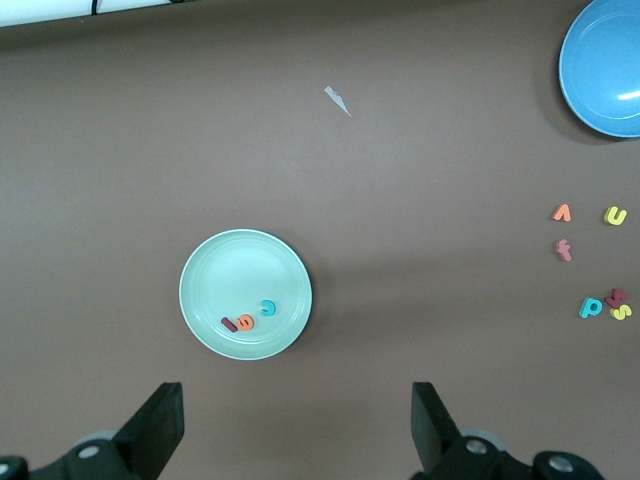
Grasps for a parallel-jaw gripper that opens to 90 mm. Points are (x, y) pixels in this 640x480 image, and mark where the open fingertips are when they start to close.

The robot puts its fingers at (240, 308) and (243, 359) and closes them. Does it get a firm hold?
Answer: Yes

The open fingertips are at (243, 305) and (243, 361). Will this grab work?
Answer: Yes

